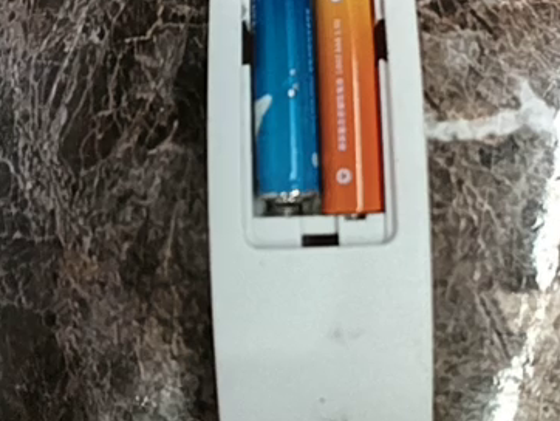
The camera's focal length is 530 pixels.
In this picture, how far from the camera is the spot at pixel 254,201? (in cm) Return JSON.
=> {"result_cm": 8.4}
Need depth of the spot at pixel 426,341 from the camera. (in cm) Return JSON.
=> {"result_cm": 8.0}
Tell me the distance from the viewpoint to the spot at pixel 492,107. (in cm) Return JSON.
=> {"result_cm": 10.0}
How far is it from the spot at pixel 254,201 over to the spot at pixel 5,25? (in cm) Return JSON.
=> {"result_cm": 8.1}
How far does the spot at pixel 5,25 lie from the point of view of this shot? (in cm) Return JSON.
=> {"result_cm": 11.2}
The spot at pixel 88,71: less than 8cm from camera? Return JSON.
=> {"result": false}
